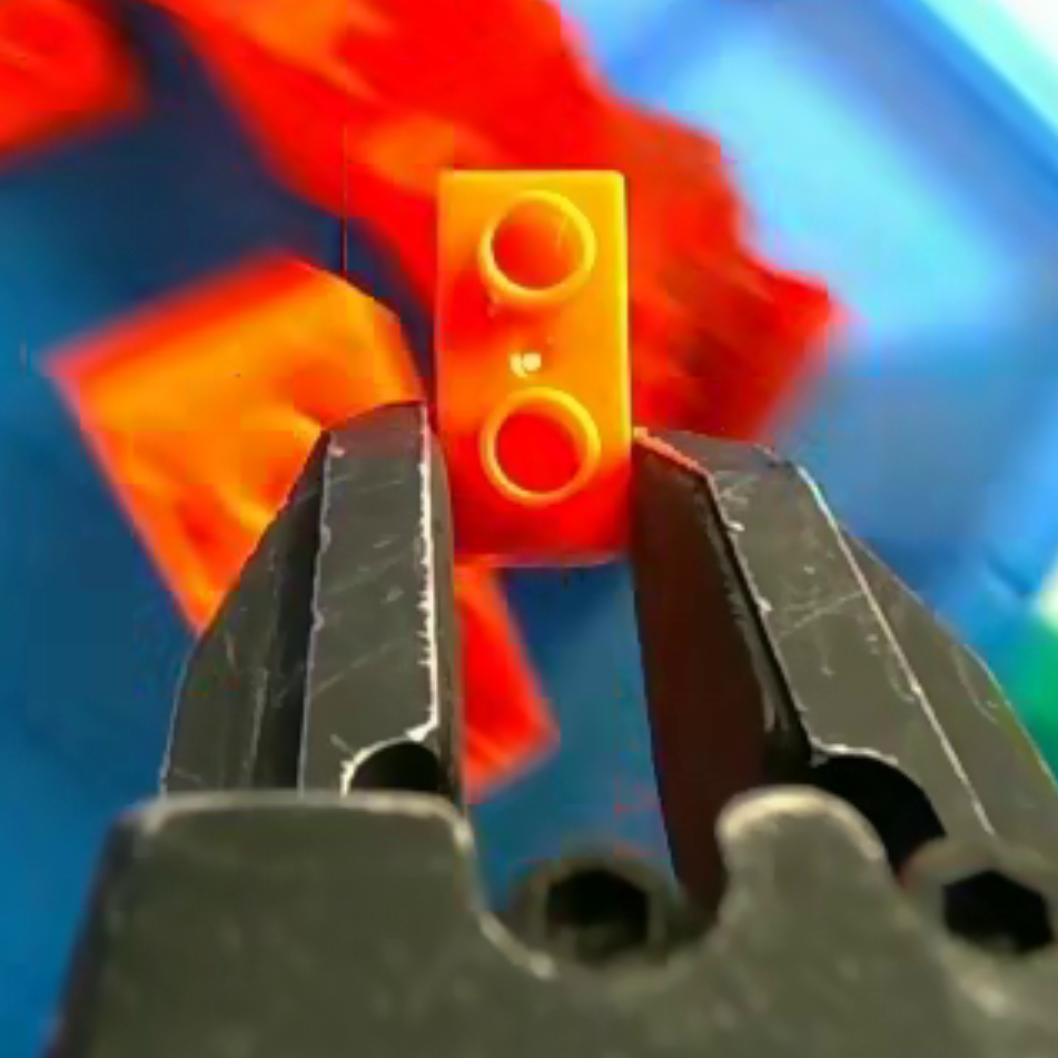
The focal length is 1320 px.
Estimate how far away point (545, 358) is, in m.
0.109
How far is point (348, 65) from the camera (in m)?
0.144
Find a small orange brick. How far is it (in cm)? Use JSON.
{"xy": [529, 338], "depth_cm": 11.0}
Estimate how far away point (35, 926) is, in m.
0.151
